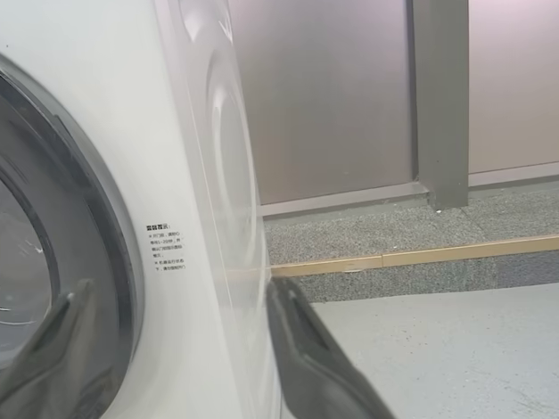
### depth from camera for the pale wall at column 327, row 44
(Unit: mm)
1170

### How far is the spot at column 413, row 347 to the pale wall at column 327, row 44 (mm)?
745

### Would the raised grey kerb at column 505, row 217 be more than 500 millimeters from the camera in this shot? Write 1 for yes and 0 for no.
1

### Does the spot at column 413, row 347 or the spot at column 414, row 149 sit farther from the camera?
spot at column 414, row 149

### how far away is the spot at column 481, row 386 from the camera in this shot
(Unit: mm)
826

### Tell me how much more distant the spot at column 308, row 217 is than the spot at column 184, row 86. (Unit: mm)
945

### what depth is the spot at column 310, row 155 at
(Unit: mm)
1270

